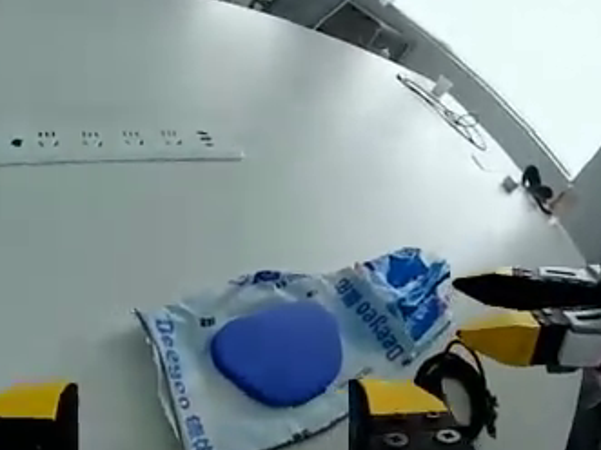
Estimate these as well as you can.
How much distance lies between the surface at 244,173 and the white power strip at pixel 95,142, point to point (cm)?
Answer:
It comes to 15.6 centimeters.
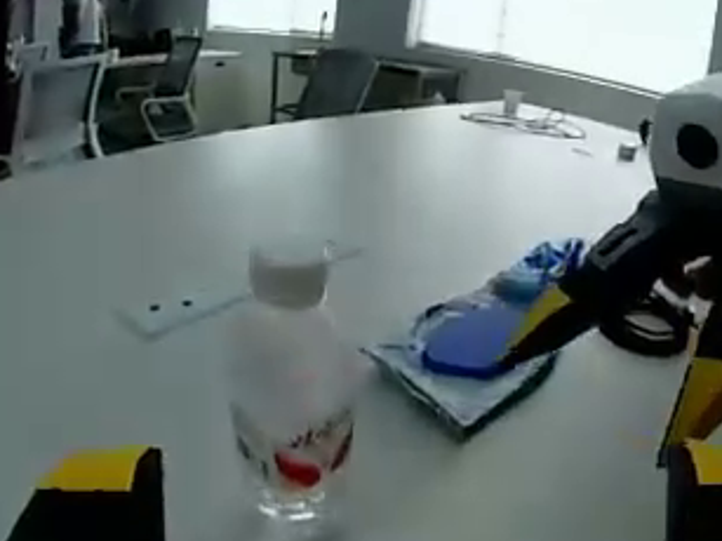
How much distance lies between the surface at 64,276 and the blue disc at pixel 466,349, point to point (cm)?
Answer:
It comes to 43.5 centimeters.
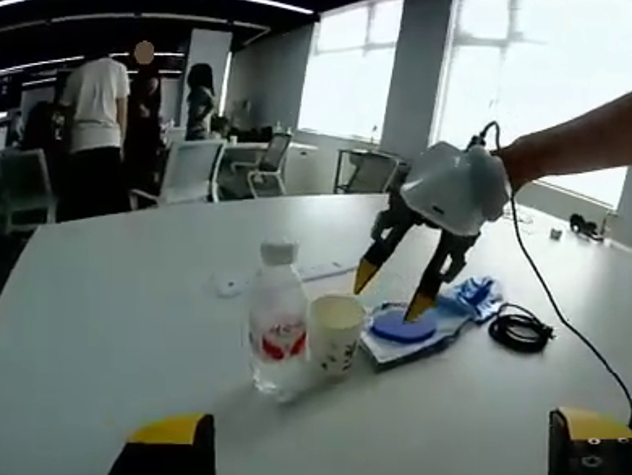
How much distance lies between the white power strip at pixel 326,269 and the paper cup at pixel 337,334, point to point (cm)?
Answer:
It comes to 32.3 centimeters.
